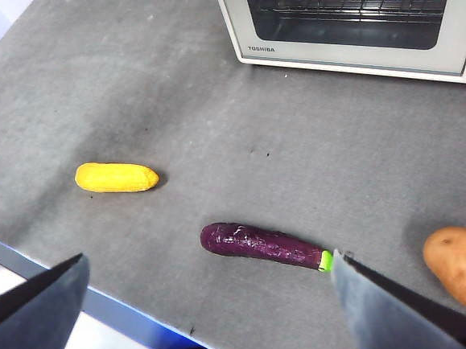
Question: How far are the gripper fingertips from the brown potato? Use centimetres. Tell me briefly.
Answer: roughly 29.1 cm

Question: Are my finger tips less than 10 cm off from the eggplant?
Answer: no

